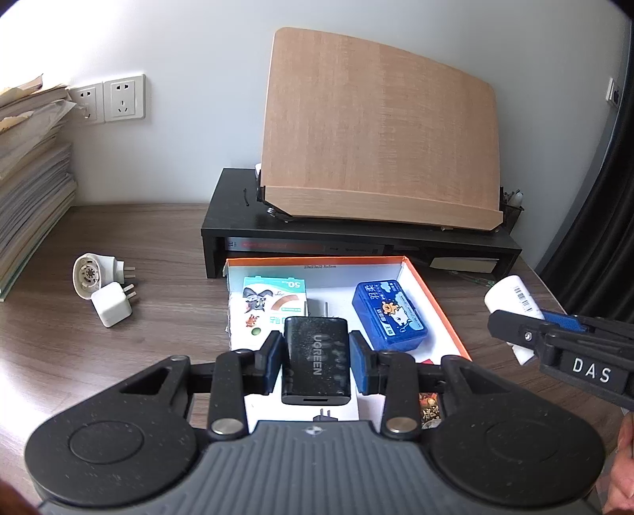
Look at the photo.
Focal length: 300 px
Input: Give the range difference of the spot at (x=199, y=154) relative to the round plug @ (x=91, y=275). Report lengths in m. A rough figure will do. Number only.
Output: 0.18
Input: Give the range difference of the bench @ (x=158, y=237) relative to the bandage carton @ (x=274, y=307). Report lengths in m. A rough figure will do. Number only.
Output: 0.11
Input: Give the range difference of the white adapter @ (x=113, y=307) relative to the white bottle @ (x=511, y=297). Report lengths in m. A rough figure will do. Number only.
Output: 0.11
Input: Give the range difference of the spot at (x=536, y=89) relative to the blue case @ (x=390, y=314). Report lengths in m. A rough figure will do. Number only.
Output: 0.11
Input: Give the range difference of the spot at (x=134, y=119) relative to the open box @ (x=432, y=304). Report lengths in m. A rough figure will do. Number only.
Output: 0.07
